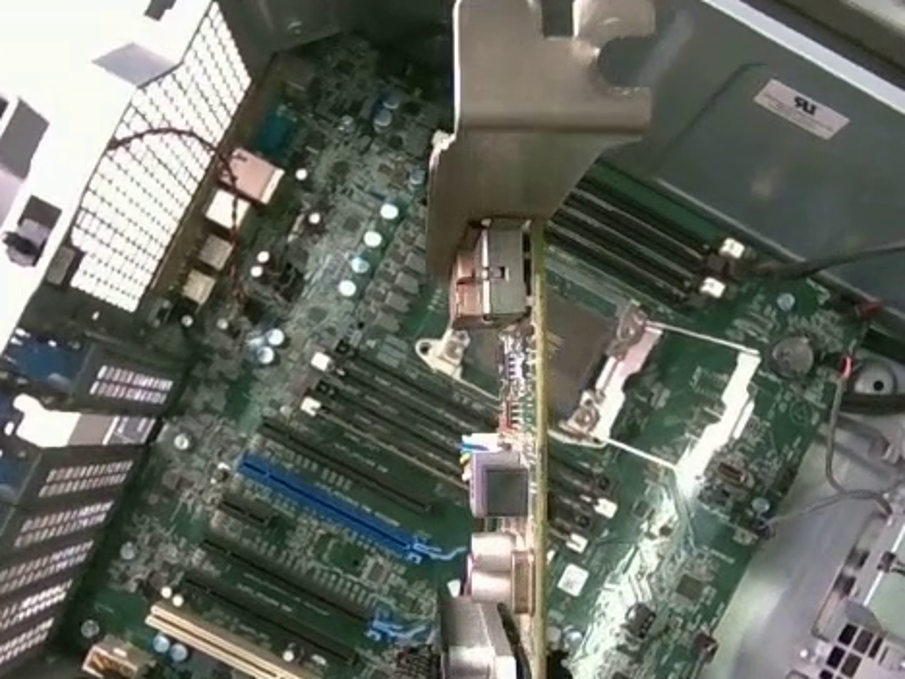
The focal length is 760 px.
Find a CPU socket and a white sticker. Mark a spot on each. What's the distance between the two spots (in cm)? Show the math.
CPU socket: at (588, 374), depth ~ 36.8 cm
White sticker: at (799, 105), depth ~ 26.0 cm
Offset across the image ~ 9.7 cm
Depth offset = 36.8 - 26.0 = 10.8 cm
Straight-line distance = sqrt(offset across the image**2 + depth offset**2) = sqrt(9.7**2 + 10.8**2) = 14.5 cm
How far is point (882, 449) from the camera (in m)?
0.39
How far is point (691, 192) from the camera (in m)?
0.36
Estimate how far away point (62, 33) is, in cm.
37.7
